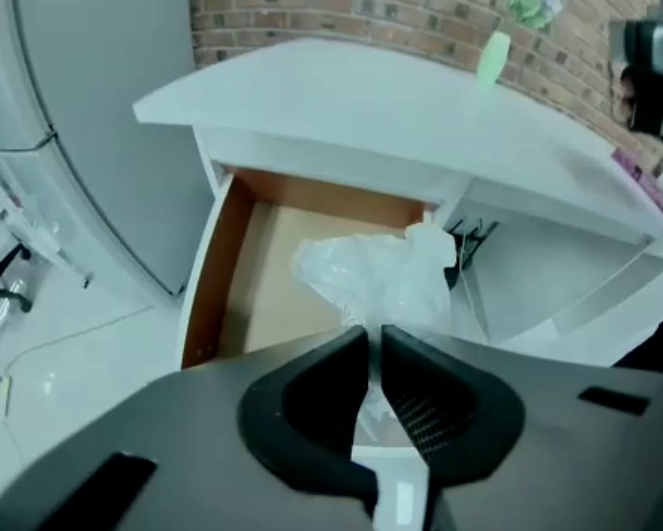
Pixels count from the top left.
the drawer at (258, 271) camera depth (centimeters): 42
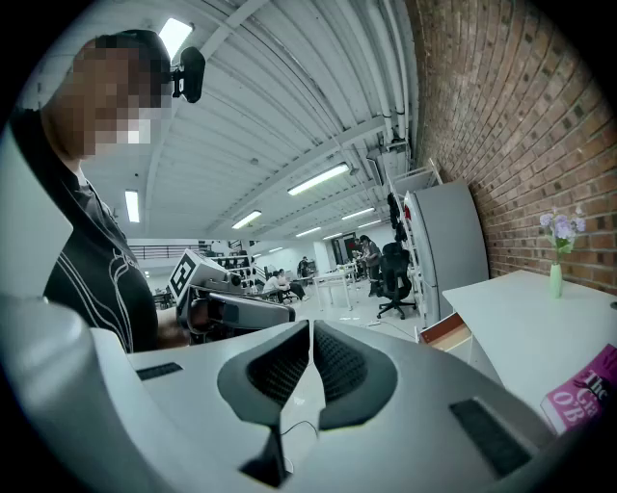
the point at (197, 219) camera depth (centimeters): 365
